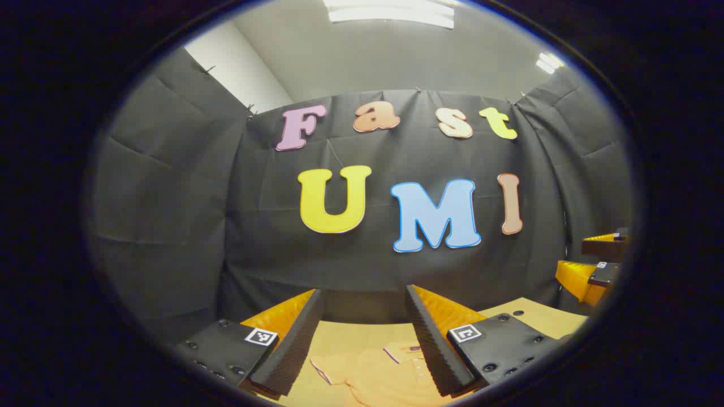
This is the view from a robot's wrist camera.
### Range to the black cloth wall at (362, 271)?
71.0 cm

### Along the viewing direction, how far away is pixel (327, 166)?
85.9 cm

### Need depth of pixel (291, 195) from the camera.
84.3 cm

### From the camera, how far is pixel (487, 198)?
68.0 cm

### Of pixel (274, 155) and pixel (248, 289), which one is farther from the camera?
Pixel (274, 155)

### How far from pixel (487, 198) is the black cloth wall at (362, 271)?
67.0 cm

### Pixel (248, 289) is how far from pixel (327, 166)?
86.8 cm

